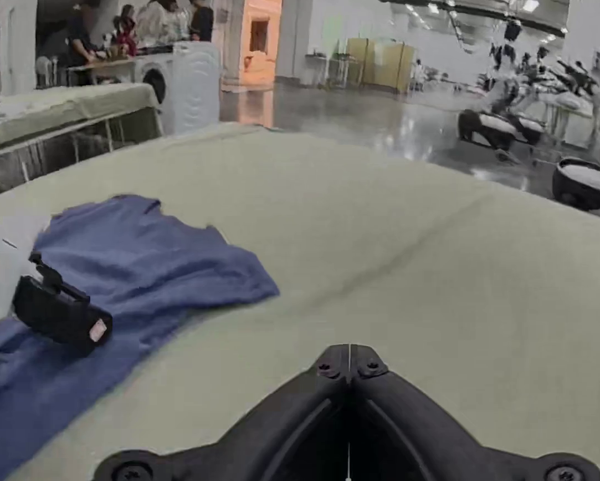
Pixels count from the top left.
### What distance is the spot at pixel (x=251, y=111) from the camera at?
404 cm

### Would the spot at pixel (x=504, y=303) be more than 50 cm from the camera in this shot?
no

### Is the spot at pixel (x=534, y=94) at less than 200 cm from the camera?
no

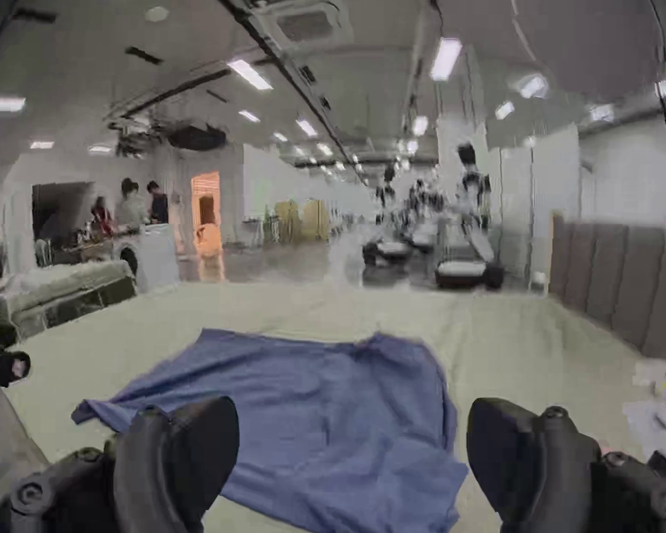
### What distance is the spot at pixel (x=257, y=86) from the camera at?
422 cm

### Would the spot at pixel (x=142, y=328) be more than 42 cm from the camera in this shot?
yes

### Is the spot at pixel (x=516, y=247) at less than 730 cm from the camera?
yes

